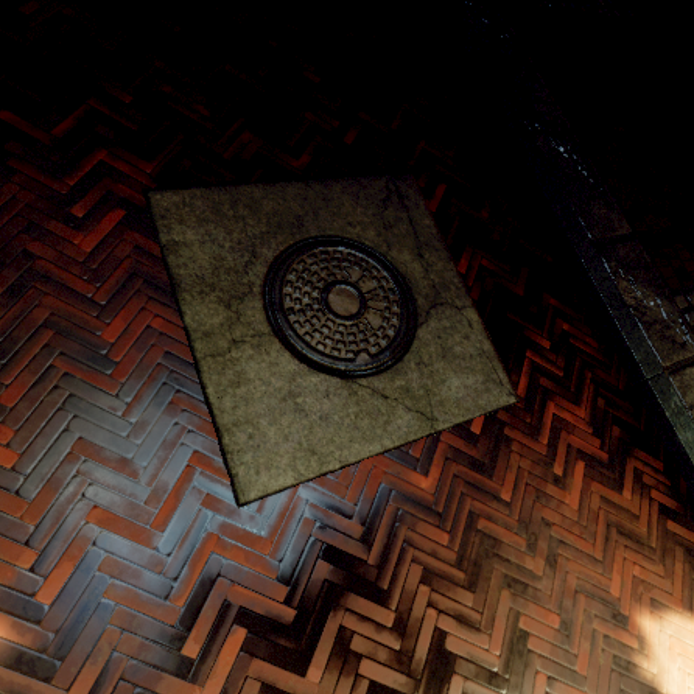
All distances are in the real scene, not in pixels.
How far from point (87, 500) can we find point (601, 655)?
10.2ft

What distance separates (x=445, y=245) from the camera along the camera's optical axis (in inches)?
154

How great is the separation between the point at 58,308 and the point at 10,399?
1.75ft

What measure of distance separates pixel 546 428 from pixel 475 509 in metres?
0.88

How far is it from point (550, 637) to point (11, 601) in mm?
2839

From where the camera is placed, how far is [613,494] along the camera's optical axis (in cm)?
349

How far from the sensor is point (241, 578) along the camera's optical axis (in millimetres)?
2572

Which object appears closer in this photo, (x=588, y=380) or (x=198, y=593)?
(x=198, y=593)

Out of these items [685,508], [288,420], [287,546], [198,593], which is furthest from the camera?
[685,508]

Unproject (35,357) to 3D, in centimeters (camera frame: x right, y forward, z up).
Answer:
(-160, 269, -5)

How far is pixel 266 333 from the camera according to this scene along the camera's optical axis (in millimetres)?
3132

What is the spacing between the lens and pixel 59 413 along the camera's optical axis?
262 centimetres

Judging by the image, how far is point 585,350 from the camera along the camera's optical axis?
3.96m

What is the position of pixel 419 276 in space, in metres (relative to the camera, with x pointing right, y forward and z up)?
(0.55, 3.70, 0.53)

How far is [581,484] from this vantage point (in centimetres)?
344

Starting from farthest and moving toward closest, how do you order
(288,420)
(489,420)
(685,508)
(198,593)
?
(685,508)
(489,420)
(288,420)
(198,593)

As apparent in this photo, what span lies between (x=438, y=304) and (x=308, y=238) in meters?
1.05

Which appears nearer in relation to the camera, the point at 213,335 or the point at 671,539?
the point at 213,335

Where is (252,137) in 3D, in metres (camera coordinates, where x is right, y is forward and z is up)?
(-0.68, 3.72, 1.55)

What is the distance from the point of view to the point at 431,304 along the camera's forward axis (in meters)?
3.64

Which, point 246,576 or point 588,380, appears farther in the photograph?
point 588,380

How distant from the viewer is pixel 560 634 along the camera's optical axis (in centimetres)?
297

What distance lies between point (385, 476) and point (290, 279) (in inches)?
55.8
